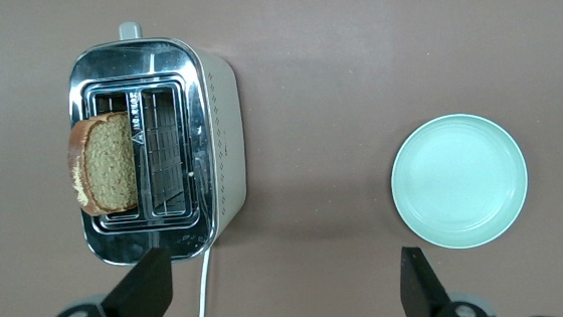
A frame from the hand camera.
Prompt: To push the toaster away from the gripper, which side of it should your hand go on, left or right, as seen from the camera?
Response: Right

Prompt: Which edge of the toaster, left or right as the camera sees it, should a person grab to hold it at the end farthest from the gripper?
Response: Left

